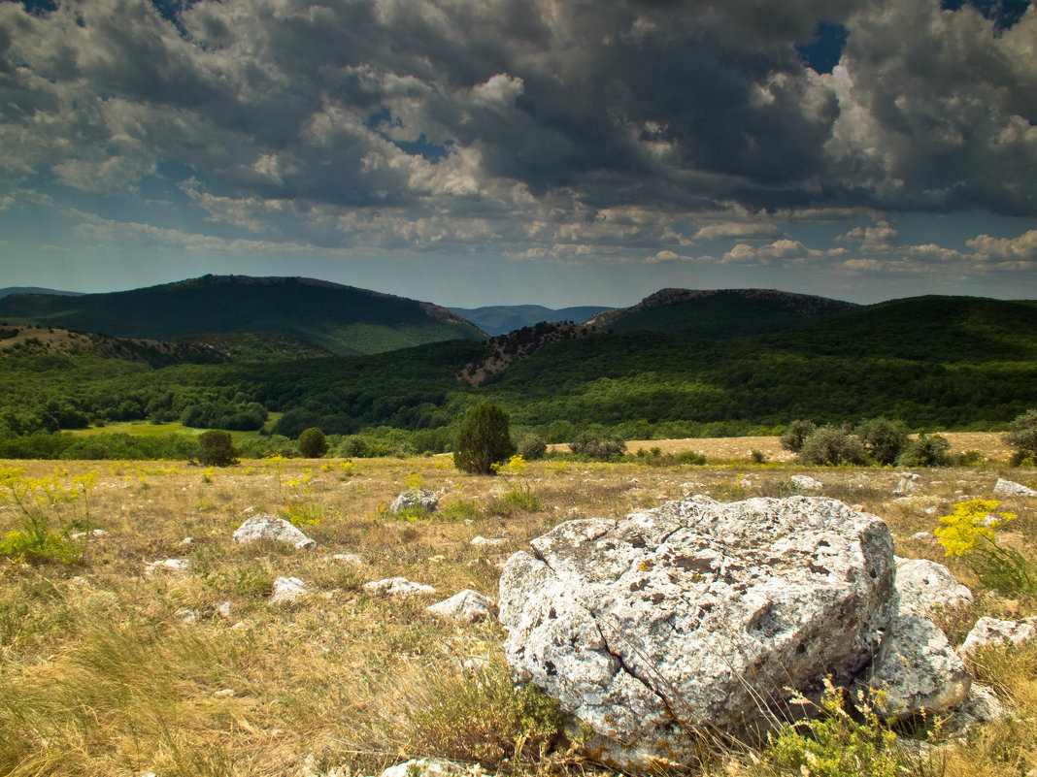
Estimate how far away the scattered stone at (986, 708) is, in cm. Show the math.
Opposite edges: (952, 730), (1007, 708)
Real span ≈ 30.3 cm
Span in the image = √((1007 − 952)² + (730 − 708)²) = 59 px
Focal length ≈ 480 px
Depth = focal length × real span ÷ span in the image = 480 × 30.3 ÷ 59 = 246.5 cm
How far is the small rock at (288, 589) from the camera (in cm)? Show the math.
Opposite edges: (273, 589), (306, 589)
Real span ≈ 33.3 cm
Span in the image = 306 − 273 = 33 px
Depth = focal length × real span ÷ span in the image = 480 × 33.3 ÷ 33 = 484.4 cm
